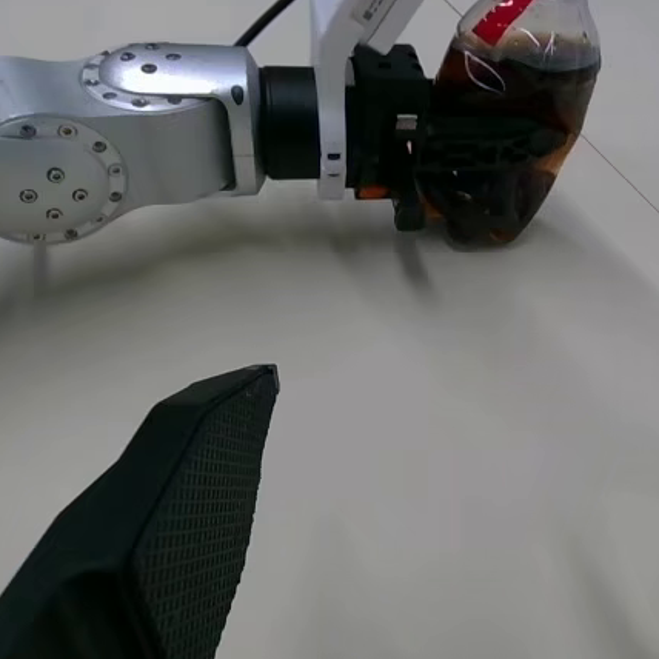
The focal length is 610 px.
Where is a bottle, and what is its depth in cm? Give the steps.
Position in the image: (522, 63)
Opposite edges: (439, 71), (584, 115)
Apparent size = √((584 − 439)² + (115 − 71)²) = 152 px
Real size ≈ 7.2 cm
Distance from the camera = focal length × real size / apparent size = 610 × 7.2 / 152 = 28.9 cm
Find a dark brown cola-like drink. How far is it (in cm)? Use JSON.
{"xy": [487, 204], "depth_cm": 30.0}
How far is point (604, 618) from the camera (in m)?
0.208
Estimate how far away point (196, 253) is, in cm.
29.5
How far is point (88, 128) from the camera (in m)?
0.224
